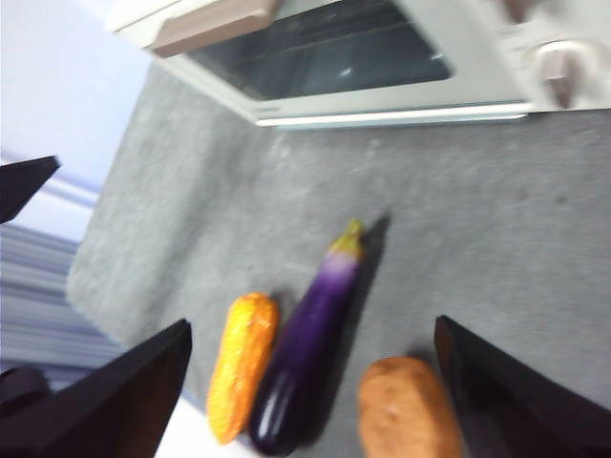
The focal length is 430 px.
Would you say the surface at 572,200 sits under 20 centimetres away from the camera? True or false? false
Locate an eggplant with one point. 307,358
